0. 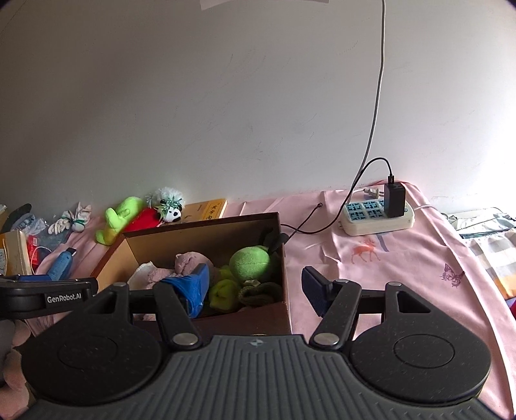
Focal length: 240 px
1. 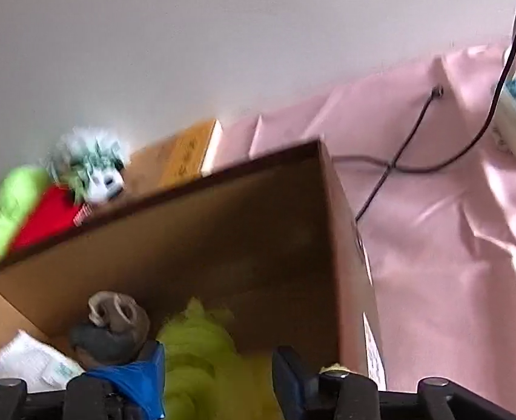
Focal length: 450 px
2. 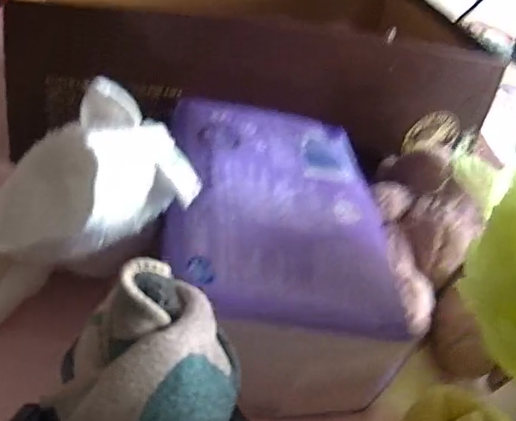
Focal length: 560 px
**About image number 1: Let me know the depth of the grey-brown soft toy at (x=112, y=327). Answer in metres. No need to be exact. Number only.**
0.31

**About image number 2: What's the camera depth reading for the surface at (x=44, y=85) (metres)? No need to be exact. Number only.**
0.29

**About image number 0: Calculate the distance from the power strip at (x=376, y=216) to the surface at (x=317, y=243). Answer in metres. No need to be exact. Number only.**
0.14

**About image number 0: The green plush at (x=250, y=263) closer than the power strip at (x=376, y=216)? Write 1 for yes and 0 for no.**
1

